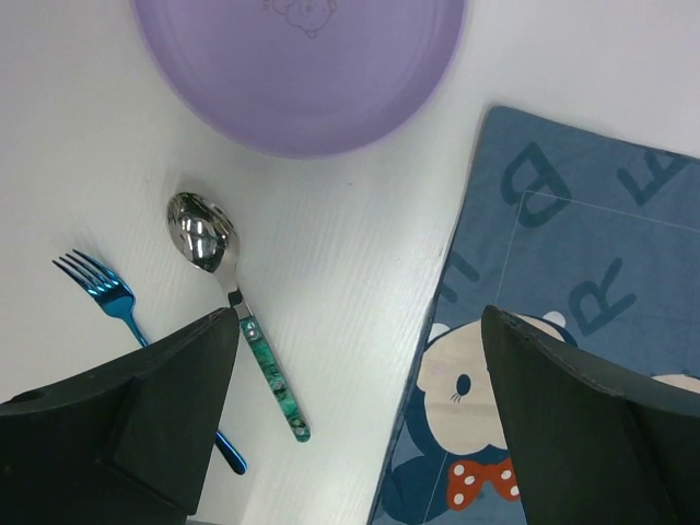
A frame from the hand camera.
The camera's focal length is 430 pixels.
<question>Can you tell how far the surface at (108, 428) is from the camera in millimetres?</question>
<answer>74mm</answer>
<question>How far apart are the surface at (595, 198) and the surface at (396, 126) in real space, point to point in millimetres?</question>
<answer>171mm</answer>
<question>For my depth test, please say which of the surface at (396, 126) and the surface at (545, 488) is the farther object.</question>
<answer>the surface at (396, 126)</answer>
